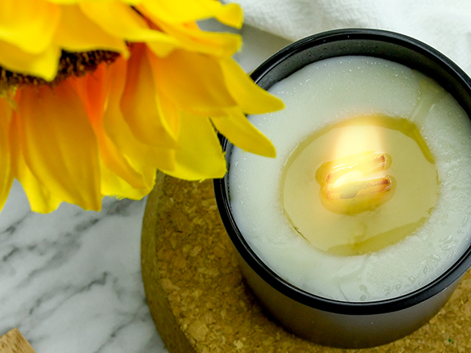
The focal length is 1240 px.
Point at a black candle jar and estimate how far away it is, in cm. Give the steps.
Pixel: (410, 303)
Edges: (336, 344), (410, 38)
Apparent span = √((410 - 336)² + (344 - 38)²) = 315 px
Physical span ≈ 8.7 cm
Depth = focal length · physical span / apparent span = 1240 · 8.7 / 315 = 34.2 cm
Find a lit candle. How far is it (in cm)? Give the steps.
Pixel: (363, 186)
Edges: (322, 342), (403, 36)
Apparent span = √((403 - 322)² + (342 - 36)²) = 317 px
Physical span ≈ 8.8 cm
Depth = focal length · physical span / apparent span = 1240 · 8.8 / 317 = 34.4 cm
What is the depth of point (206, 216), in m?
0.408
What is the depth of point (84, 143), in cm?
27.3
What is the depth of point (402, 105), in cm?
35.1
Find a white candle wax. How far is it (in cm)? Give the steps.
Pixel: (348, 104)
Edges: (264, 262), (453, 100)
Apparent span = √((453 - 264)² + (262 - 100)²) = 249 px
Physical span ≈ 7.0 cm
Depth = focal length · physical span / apparent span = 1240 · 7.0 / 249 = 34.9 cm
